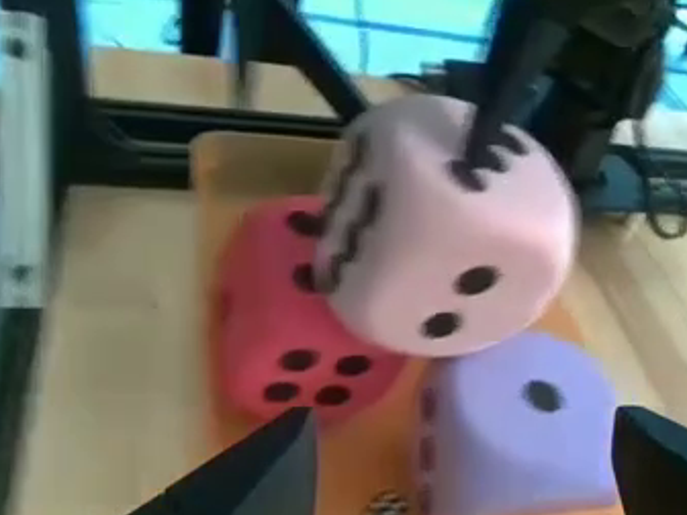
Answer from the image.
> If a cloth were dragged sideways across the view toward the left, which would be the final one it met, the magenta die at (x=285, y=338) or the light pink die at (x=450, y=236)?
the magenta die
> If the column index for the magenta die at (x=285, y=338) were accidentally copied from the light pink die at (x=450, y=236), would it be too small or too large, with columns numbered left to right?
too large
